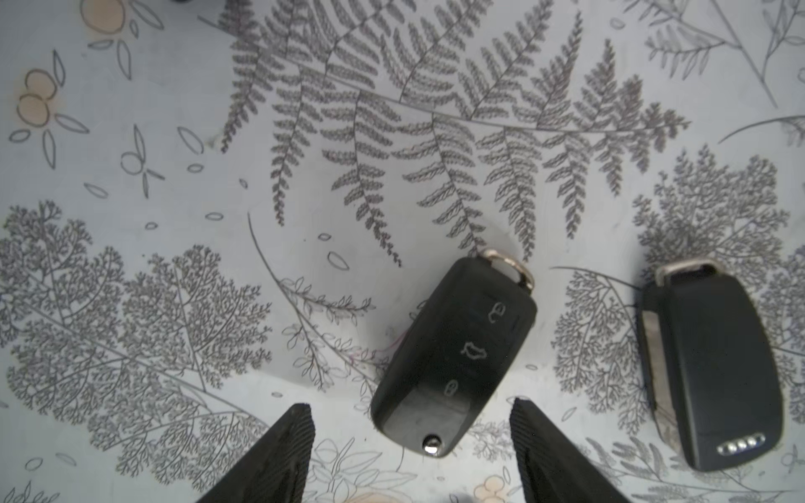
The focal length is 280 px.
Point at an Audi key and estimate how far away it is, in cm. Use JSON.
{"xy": [713, 365], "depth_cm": 9.0}
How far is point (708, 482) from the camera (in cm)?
11.7
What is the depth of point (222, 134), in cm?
9.2
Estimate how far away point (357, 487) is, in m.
0.11
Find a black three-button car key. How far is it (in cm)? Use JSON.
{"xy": [453, 353], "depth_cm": 8.7}
